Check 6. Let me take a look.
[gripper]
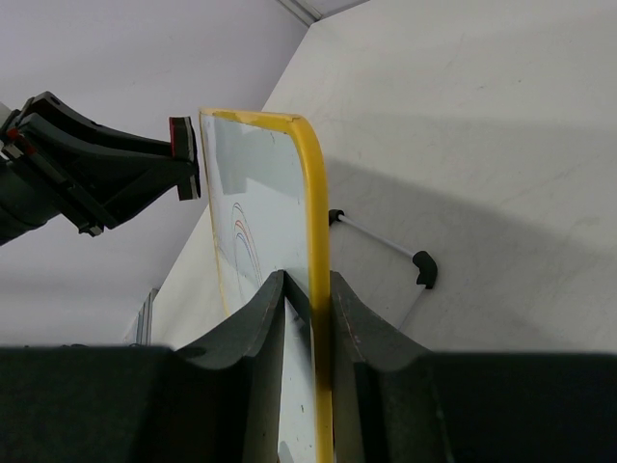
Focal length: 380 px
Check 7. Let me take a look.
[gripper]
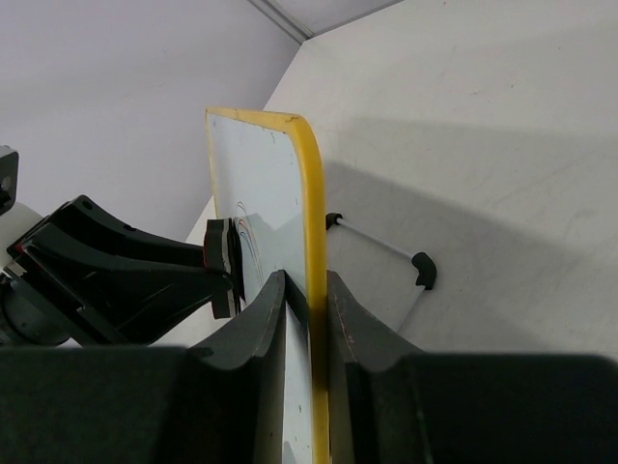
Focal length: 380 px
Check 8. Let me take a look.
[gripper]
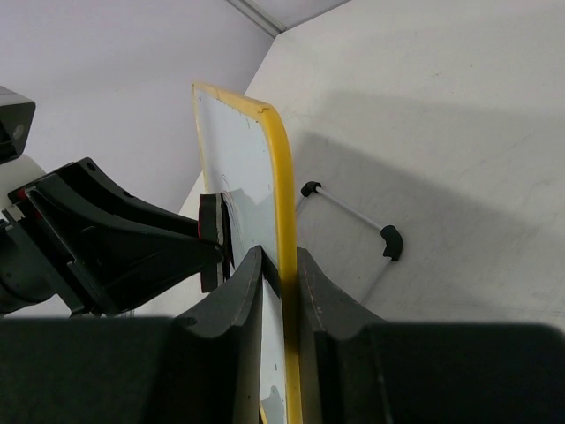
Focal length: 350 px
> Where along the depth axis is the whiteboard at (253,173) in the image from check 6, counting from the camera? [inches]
Around 6.8 in
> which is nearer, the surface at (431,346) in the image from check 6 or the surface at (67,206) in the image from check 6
The surface at (431,346) in the image from check 6
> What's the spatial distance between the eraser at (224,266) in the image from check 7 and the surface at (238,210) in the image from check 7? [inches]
Around 1.6 in
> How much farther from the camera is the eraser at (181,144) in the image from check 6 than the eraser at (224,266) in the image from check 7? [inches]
2.4 in
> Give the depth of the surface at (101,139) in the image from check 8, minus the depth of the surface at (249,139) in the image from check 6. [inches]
23.7 in
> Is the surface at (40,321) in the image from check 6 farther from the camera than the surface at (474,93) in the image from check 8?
Yes
